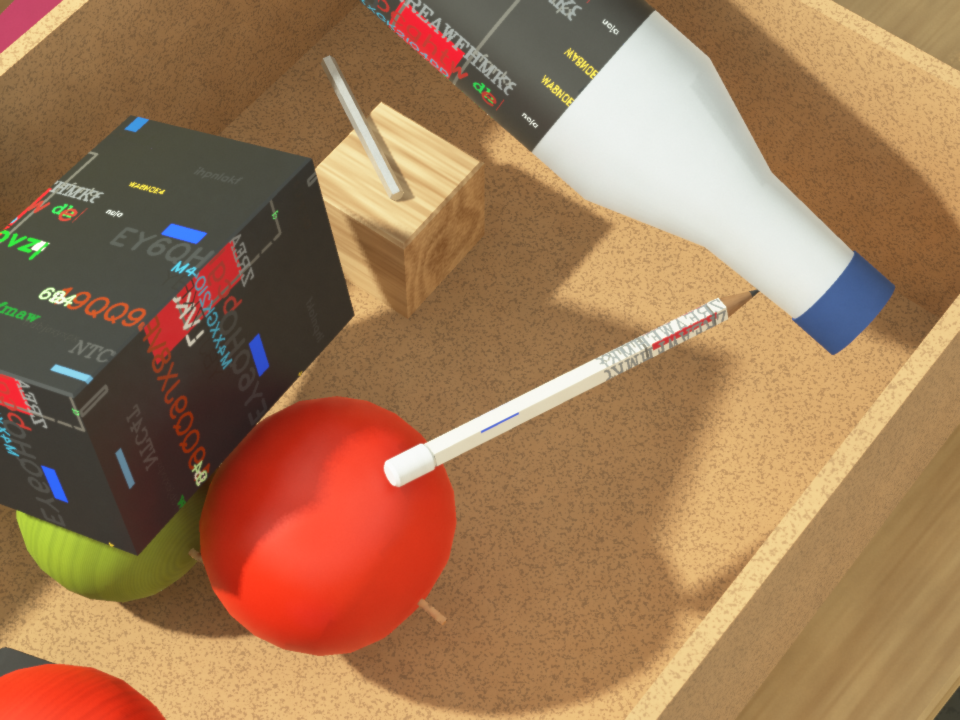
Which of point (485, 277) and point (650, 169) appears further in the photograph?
point (485, 277)

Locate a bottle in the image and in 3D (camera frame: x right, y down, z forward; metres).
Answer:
[645,139], at (0.051, -0.068, 0.620)

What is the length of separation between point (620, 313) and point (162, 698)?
21.7cm

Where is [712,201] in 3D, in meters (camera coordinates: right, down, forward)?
(0.073, -0.050, 0.631)

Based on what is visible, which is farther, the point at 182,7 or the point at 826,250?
the point at 182,7

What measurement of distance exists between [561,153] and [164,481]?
160 mm

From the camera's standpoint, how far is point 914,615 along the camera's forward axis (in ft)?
2.235

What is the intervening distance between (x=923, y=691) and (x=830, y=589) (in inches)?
1.77

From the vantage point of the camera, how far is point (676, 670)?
0.542 m

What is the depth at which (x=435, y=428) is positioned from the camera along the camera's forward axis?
71.6 cm

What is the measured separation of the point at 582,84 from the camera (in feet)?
2.030

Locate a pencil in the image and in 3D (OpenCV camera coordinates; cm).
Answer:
(560,389), at (2.5, 0.9, 62.2)

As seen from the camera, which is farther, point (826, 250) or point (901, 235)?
point (901, 235)

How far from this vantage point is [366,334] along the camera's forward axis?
2.416ft

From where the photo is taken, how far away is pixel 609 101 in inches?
24.35

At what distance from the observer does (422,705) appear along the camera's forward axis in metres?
0.661

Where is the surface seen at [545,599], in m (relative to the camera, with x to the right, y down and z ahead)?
(0.022, 0.081, 0.681)

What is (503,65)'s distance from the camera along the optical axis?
623 millimetres

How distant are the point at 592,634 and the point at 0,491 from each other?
200mm
